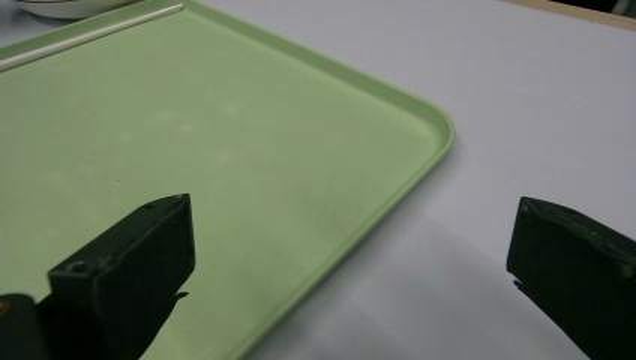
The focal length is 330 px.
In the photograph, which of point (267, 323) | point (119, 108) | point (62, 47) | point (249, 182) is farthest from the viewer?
point (62, 47)

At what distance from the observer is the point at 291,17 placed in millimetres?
344

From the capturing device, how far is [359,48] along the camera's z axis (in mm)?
297

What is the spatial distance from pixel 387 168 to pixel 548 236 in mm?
121

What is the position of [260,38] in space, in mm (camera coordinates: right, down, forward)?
(-54, -133, 305)

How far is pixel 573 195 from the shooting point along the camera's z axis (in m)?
0.184

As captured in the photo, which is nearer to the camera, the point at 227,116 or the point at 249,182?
the point at 249,182

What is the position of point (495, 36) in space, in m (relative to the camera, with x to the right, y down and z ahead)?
(0.167, -0.134, 0.303)

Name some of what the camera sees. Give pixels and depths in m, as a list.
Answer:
- bare table [525,90]: 0.249 m

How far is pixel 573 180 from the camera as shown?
0.624ft

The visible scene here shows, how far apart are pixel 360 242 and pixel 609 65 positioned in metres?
0.270

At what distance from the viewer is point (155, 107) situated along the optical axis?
24.8 cm

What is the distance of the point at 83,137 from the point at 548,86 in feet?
1.143

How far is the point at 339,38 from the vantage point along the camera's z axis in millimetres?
312

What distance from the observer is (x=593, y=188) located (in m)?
0.187

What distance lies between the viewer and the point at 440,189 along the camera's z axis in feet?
0.626

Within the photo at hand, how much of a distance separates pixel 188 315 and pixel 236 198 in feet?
0.217

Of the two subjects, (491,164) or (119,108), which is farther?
(119,108)
